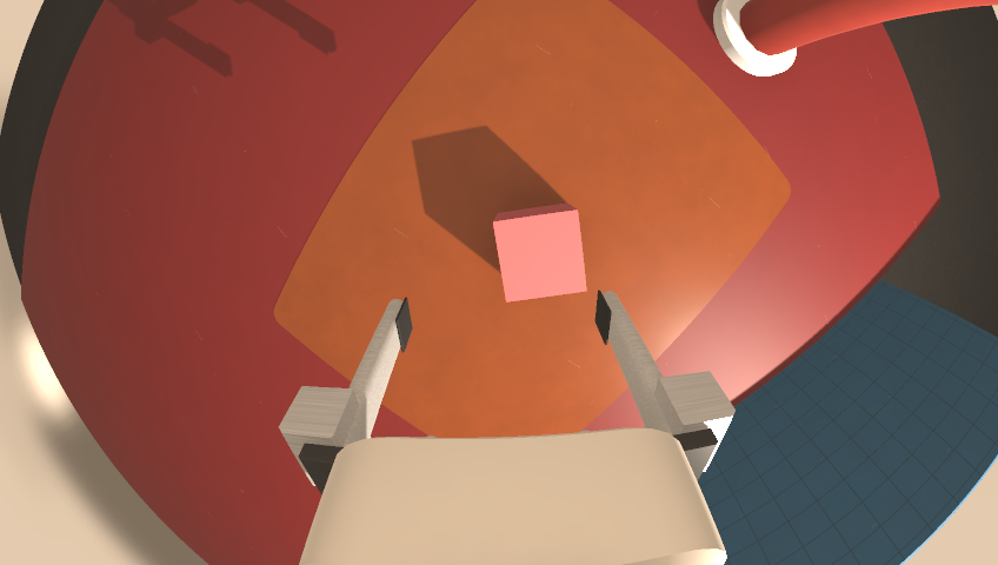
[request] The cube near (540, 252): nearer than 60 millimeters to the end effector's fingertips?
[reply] No.
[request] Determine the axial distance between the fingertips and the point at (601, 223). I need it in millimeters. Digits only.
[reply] 155
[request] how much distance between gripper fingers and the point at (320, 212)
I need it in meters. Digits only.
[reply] 0.244
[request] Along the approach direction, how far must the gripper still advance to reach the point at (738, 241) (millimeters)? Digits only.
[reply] 144
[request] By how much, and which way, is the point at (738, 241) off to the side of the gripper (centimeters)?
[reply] right 22.7
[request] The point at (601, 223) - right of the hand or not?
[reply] Yes.
